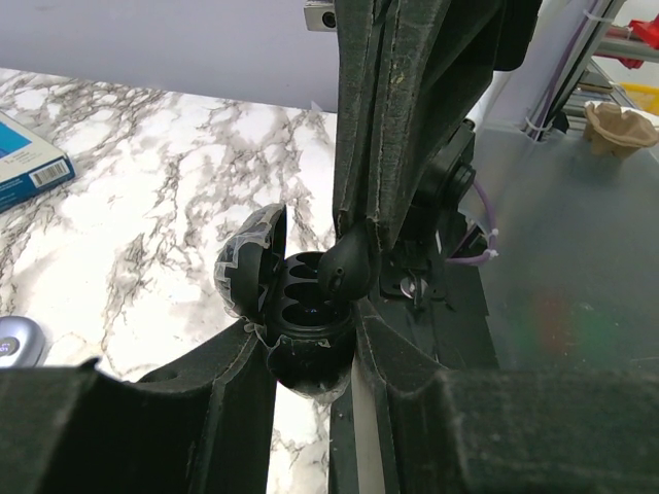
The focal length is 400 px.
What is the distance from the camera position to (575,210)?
55.4cm

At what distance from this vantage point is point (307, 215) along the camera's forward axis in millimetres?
478

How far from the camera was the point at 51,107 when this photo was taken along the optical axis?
547 millimetres

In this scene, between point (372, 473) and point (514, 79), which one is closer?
point (372, 473)

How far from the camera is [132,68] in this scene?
0.626 metres

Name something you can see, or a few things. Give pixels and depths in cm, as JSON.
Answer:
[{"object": "glossy black earbud", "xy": [343, 270], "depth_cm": 9.6}, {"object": "white marble table", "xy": [134, 206], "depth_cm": 44.9}, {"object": "round black charging case", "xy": [304, 314], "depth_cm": 10.4}, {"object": "hinged lid", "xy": [250, 270], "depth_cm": 9.6}]

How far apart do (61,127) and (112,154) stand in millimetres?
94

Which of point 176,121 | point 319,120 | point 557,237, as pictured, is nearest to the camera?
point 557,237

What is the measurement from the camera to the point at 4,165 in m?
0.421

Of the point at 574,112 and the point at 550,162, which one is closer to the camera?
the point at 550,162

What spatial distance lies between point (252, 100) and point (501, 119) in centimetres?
42.0

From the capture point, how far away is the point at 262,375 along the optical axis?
0.106 metres

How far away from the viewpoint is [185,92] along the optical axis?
2.139 ft

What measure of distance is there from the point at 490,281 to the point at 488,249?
41 mm

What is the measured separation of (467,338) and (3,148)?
534 mm

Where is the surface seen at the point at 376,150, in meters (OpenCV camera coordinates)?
(0.010, -0.023, 0.091)

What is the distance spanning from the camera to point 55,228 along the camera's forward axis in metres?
0.413

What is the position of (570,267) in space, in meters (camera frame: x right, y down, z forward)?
(0.287, 0.018, 0.480)
